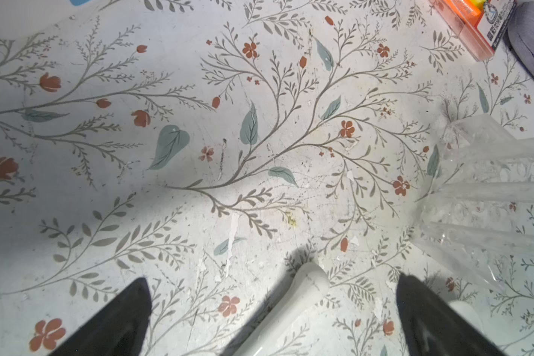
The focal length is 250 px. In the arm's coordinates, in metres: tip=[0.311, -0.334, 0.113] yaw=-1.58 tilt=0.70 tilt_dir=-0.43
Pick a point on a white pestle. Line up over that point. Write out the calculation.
White pestle: pixel (310, 285)
Going straight down, the gripper lands at: (227, 244)
Gap right in the picture: about 0.055 m
Gap up in the picture: about -0.026 m
Picture right, in the arm's axes = (cos(yaw), sin(yaw)) = (cos(-1.58), sin(-1.58)) = (-0.009, -1.000)
Picture up, in the arm's axes = (-sin(yaw), cos(yaw)) = (1.000, -0.009)
Move = gap right * picture right + gap up * picture up = 0.055 * (-0.009, -1.000) + (-0.026) * (1.000, -0.009) = (-0.026, -0.055) m
New position = tip + move = (0.311, -0.334) + (-0.026, -0.055) = (0.285, -0.389) m
Distance to move = sqrt((-0.026)^2 + (-0.055)^2) = 0.061 m
Lined up to begin with (within 0.02 m)? 0.061 >= 0.02, so no
